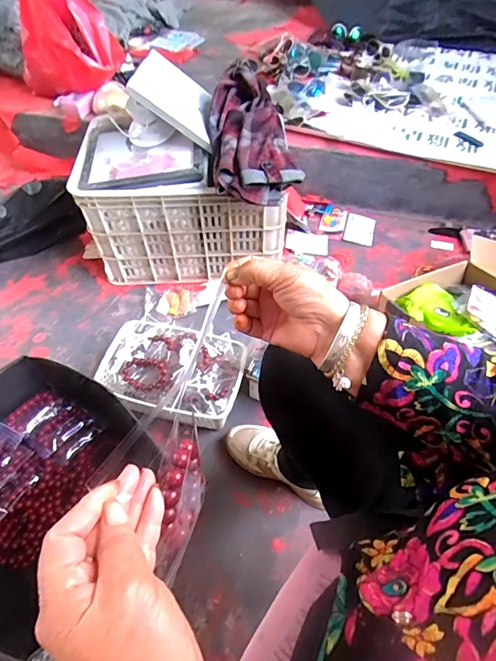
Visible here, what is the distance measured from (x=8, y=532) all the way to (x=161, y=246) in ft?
2.283

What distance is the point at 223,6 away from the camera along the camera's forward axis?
2.120 m

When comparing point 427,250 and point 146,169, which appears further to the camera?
point 427,250

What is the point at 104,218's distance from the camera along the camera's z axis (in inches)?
38.10

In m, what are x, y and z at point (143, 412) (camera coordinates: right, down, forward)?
(-0.225, 0.176, 0.874)

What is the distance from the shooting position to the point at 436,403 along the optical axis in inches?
12.47

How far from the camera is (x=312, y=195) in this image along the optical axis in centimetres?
134.3

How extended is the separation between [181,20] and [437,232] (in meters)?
1.635

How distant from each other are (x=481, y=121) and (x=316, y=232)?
0.640m

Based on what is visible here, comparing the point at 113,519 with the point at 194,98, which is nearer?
the point at 113,519

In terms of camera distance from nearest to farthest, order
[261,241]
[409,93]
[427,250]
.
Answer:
[261,241]
[427,250]
[409,93]

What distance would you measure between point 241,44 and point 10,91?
0.951 m

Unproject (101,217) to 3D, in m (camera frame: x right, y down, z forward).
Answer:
(-0.350, -0.268, 0.964)

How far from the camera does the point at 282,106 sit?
1.396 m

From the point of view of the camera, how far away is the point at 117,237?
40.09 inches

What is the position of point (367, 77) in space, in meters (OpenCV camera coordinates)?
(0.422, -0.898, 1.434)

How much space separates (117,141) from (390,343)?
95.8 cm

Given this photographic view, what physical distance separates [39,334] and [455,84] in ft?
5.441

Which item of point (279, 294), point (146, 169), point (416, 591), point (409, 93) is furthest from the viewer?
point (409, 93)

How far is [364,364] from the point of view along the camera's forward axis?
0.326 m

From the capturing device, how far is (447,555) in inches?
9.02

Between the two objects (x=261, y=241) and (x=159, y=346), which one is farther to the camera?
(x=261, y=241)

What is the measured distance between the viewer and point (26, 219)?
4.053 ft
